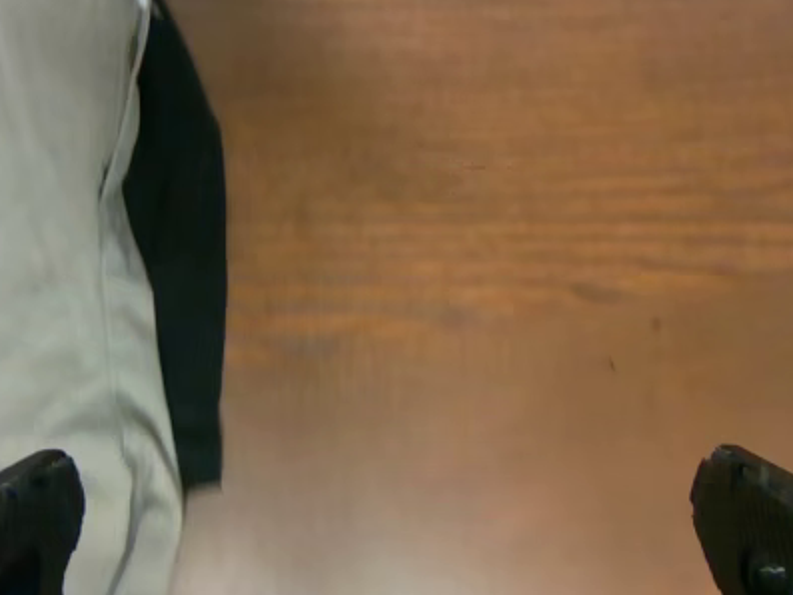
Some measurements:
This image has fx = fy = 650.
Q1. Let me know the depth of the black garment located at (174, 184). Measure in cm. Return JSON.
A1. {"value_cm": 32}

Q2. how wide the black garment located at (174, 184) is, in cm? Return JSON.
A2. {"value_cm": 4}

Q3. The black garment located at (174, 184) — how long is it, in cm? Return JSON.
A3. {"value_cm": 23}

